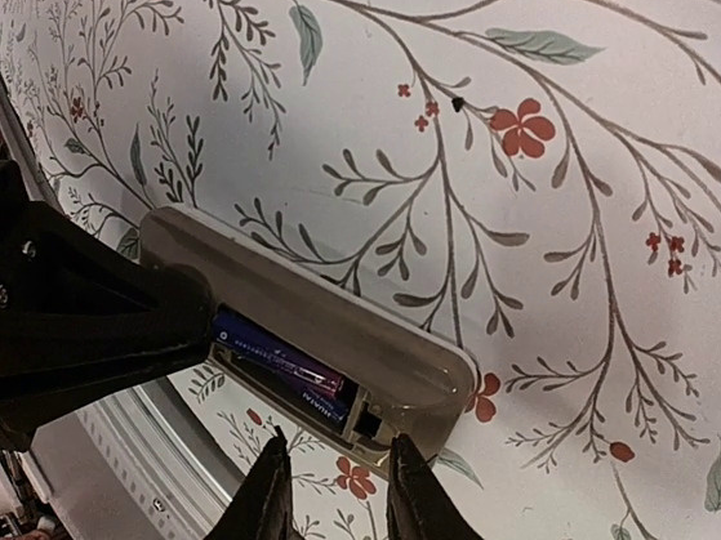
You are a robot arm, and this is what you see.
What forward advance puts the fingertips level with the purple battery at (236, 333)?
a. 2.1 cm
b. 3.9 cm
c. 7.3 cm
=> b.
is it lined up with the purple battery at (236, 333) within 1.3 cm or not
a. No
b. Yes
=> a.
